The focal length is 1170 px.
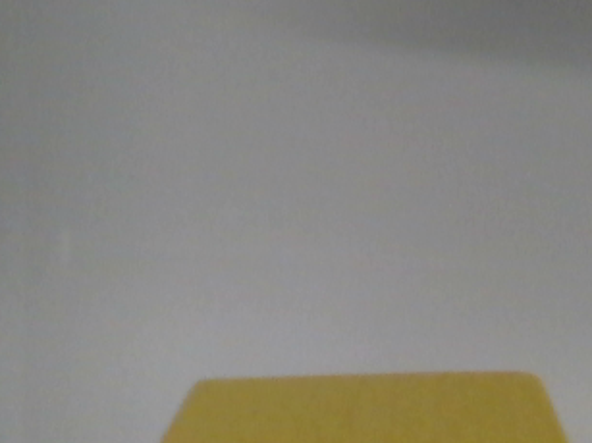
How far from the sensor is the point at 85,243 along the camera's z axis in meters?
0.298

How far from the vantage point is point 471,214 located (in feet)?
0.937

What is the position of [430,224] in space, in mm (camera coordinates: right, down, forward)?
(33, 1, 287)

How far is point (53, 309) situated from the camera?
0.302m

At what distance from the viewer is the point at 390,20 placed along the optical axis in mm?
279

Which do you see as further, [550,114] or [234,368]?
[234,368]

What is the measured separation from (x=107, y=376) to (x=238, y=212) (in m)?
0.054

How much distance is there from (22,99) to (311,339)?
93 mm

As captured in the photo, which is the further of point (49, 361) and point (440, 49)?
point (49, 361)

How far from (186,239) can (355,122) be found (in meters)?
0.051

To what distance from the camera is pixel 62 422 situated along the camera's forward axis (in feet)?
1.008

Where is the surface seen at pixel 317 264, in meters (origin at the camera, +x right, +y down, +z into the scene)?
(0.005, 0.011, 0.292)

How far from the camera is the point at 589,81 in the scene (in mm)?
276

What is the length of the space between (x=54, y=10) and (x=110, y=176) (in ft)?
0.139

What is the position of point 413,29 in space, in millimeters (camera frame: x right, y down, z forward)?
(28, -46, 279)

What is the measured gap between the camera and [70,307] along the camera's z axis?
30.1 cm

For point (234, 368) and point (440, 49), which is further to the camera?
point (234, 368)

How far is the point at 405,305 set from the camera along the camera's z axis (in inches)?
11.49

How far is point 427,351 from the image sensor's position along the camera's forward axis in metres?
0.293

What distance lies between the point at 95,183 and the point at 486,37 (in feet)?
0.336

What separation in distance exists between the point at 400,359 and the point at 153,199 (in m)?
0.073
